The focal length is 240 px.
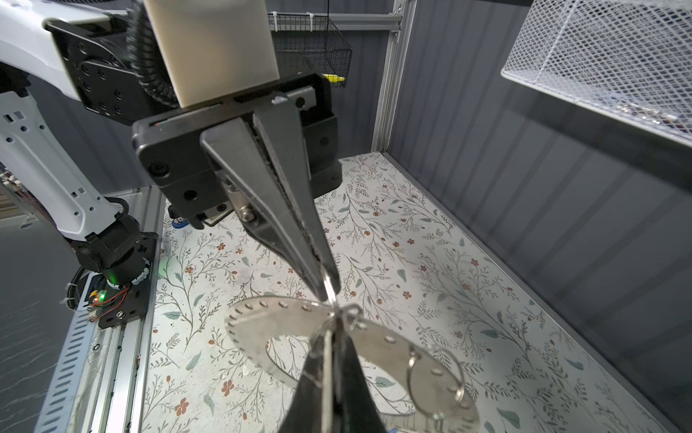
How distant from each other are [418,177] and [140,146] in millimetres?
807

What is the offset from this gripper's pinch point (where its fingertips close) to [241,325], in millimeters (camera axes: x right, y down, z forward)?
(-42, 0, 19)

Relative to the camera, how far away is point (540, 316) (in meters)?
0.476

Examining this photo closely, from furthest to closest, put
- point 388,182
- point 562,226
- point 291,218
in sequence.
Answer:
point 388,182
point 562,226
point 291,218

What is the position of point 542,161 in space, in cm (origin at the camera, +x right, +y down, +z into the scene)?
(40.6, -9.0, 46.8)

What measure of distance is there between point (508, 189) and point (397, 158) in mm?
415

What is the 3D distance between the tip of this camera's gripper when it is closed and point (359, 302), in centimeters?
41.0

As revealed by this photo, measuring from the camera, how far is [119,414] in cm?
34.8

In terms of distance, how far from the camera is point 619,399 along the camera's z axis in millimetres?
384

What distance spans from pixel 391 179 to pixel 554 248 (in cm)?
42.8

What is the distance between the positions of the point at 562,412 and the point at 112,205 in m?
0.782

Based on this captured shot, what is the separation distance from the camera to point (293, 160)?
0.103 metres

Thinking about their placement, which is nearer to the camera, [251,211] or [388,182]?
[251,211]

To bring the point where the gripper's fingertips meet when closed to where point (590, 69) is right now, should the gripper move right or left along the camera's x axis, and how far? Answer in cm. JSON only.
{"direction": "right", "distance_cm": 32.1}

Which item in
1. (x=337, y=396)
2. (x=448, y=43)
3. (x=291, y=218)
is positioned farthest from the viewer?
(x=448, y=43)

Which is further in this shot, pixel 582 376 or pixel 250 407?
pixel 582 376

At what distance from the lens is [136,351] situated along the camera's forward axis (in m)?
0.408

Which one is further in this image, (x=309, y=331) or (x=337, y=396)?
(x=309, y=331)

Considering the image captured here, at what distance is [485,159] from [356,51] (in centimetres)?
45.7

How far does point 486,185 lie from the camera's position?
0.590 metres

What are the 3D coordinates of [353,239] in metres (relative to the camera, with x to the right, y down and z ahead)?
(0.049, 0.065, 0.600)

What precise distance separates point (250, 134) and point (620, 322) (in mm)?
647

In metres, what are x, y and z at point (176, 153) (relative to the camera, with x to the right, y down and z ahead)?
(-0.070, -0.024, 0.108)

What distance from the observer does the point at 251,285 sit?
1.640ft

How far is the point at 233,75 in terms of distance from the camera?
0.122 meters

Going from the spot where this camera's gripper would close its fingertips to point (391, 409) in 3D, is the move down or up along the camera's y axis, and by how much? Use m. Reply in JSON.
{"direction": "down", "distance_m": 0.228}

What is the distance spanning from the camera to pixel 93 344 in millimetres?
408
